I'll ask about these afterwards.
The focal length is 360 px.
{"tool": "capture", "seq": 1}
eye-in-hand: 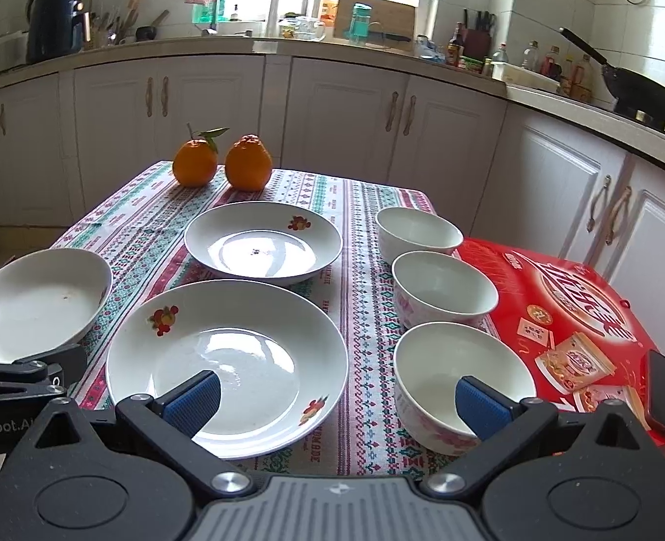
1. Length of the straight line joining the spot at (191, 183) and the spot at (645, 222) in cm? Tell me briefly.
My estimate is 87.6cm.
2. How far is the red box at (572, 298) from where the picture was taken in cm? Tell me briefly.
About 47.5cm.
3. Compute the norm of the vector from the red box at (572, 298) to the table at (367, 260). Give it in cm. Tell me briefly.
About 33.1cm apart.
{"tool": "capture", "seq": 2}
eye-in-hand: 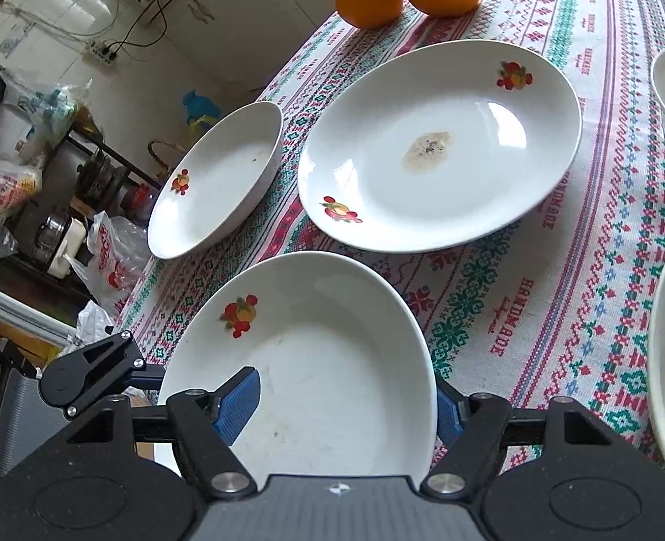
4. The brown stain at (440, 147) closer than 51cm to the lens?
yes
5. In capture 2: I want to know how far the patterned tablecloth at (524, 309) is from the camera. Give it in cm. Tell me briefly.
I'd estimate 15.4cm.
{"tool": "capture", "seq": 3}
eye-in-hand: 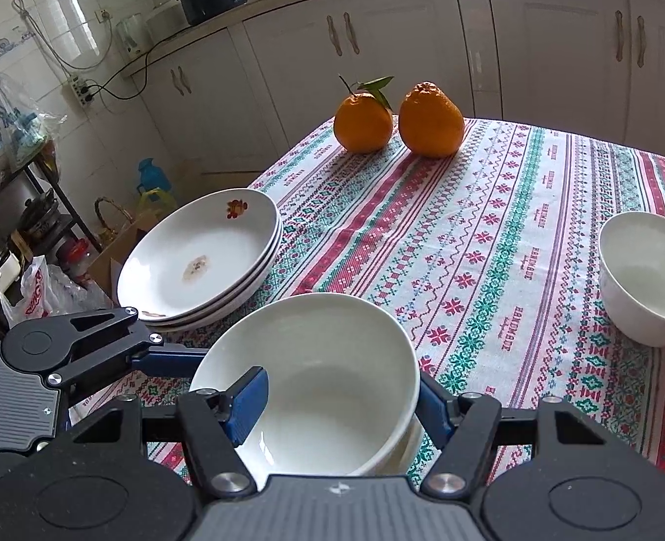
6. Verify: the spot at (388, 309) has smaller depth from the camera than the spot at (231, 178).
yes
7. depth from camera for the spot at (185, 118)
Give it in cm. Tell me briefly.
It's about 156.6cm away.
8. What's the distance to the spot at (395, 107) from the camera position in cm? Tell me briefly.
It's about 108.5cm away.
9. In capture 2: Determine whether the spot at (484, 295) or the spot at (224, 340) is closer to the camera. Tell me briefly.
That would be the spot at (484, 295).
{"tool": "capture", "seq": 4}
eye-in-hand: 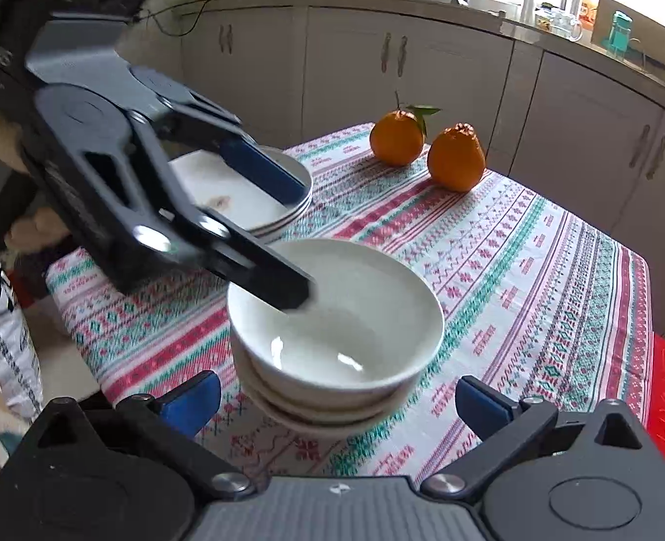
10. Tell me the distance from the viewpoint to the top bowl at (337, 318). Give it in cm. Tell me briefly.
Somewhere near 22.0cm.
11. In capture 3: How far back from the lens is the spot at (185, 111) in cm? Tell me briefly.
It's about 153.1cm away.
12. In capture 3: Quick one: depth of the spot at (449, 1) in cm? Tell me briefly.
Roughly 74.6cm.
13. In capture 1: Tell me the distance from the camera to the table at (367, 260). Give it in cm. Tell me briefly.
Depth: 45.8cm.
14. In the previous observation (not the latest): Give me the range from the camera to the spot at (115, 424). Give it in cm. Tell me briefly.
Approximately 7.6cm.
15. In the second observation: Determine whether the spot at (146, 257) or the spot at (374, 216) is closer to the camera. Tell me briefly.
Pretty sure it's the spot at (374, 216).
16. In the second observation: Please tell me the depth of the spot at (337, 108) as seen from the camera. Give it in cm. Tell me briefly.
It's about 25.8cm away.
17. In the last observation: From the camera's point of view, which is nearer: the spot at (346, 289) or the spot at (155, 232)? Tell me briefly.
The closer one is the spot at (155, 232).
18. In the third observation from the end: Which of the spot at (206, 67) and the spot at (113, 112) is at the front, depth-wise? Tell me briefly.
That would be the spot at (113, 112).
